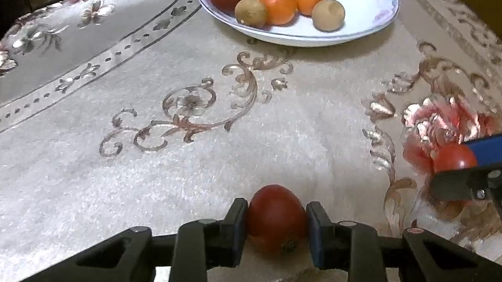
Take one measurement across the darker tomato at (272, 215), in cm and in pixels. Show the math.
Physical size ≈ 3.2 cm
Edges: (258, 191), (292, 248)
Size in pixels = √((292 - 258)² + (248 - 191)²) = 66 px
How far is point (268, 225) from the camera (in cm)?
13.4
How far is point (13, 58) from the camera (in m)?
0.227
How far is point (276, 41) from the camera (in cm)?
21.6
